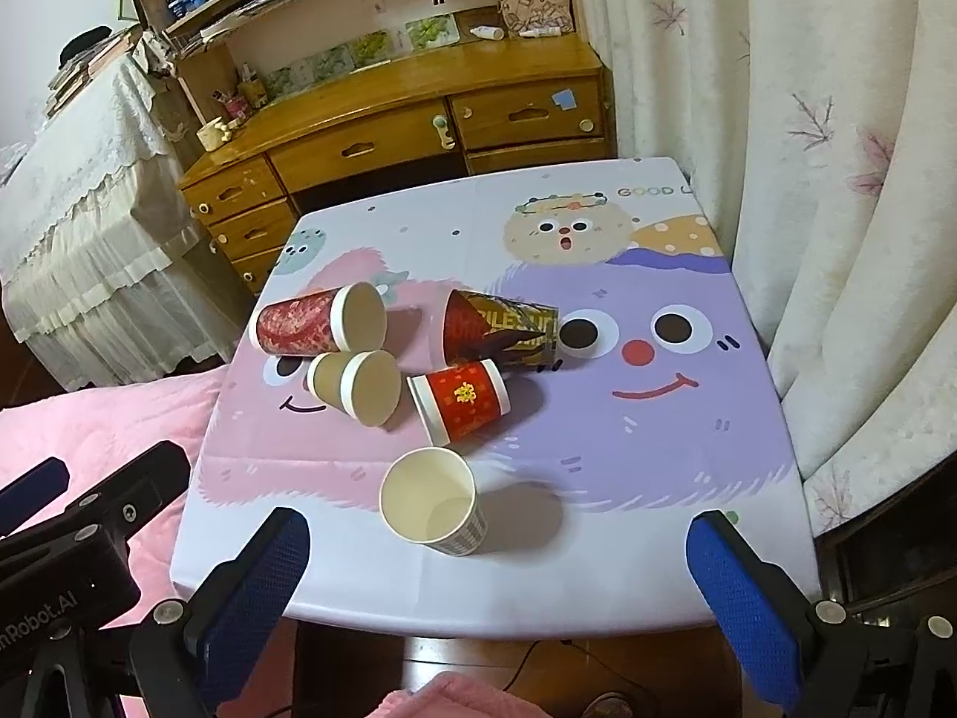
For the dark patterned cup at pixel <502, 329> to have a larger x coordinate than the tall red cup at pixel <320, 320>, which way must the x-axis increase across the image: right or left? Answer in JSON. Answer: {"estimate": "right"}
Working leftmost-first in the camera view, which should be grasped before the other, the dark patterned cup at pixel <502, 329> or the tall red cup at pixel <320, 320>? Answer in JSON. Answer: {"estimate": "the tall red cup"}
